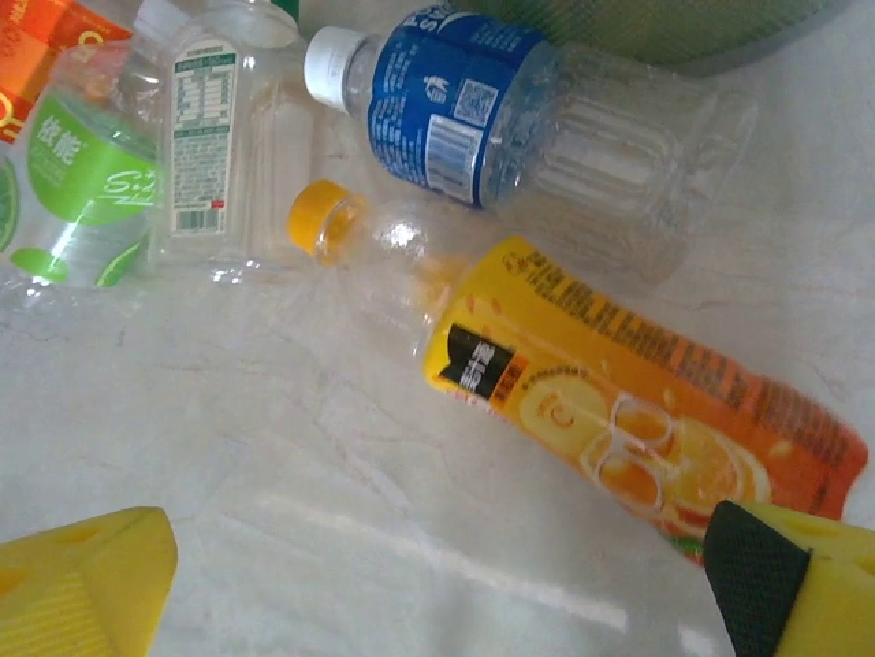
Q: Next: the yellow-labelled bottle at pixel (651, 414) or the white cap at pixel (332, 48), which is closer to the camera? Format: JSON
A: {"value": "yellow-labelled bottle"}
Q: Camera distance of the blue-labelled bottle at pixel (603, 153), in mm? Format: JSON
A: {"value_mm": 169}
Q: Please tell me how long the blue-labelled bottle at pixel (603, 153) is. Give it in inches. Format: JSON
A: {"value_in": 6.2}
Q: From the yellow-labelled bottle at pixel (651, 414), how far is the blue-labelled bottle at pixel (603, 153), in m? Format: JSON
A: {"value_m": 0.081}
